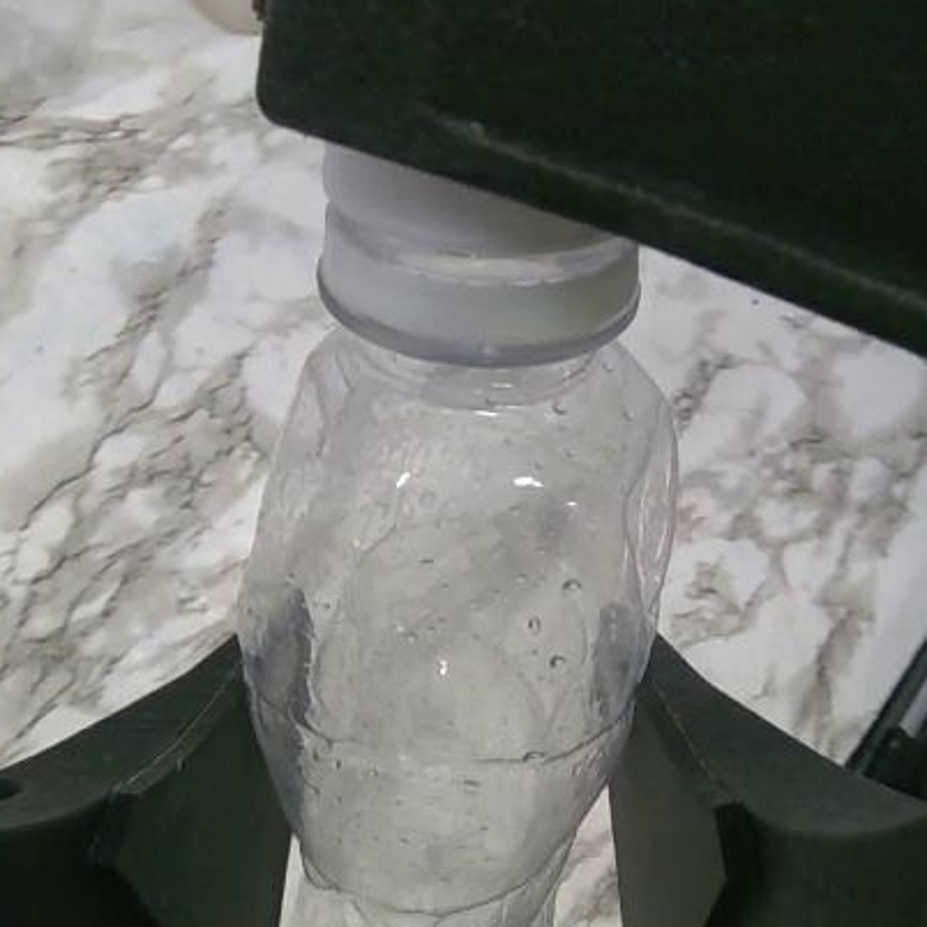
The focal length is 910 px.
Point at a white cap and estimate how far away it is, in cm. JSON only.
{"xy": [446, 273], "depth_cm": 7.9}
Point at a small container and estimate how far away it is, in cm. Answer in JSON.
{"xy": [24, 1], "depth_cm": 42.3}
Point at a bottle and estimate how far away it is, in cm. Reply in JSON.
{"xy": [460, 556], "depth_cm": 9.0}
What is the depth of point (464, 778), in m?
0.098
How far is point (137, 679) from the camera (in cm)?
34.9
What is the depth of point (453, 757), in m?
0.097
